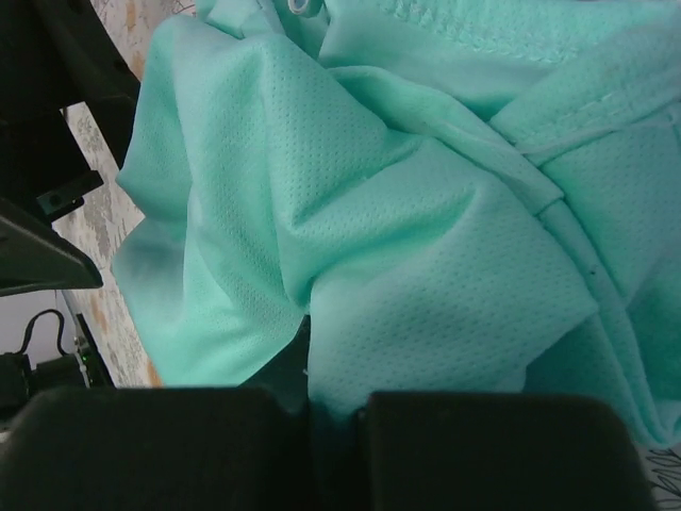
Check whether the distance from the camera to pixel column 11, row 167 is below 80 millimeters. Return JSON.
Answer:
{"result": false}
Which one's nearer, pixel column 431, row 22 or pixel column 164, row 38? Return JSON.
Answer:
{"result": "pixel column 431, row 22"}
Camera-to-pixel column 67, row 32 range? Report lengths in mm. Return JSON.
Answer:
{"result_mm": 196}
Pixel column 164, row 38 is how far from pixel column 67, row 32? Report lengths in mm. Return JSON.
Answer:
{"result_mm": 89}
Checking: how far is pixel column 216, row 443 from my camera right now? Report lengths in mm. Return JSON.
Answer:
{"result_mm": 31}
i need the depth for pixel column 375, row 75
Report lengths in mm. Return JSON.
Answer:
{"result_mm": 103}
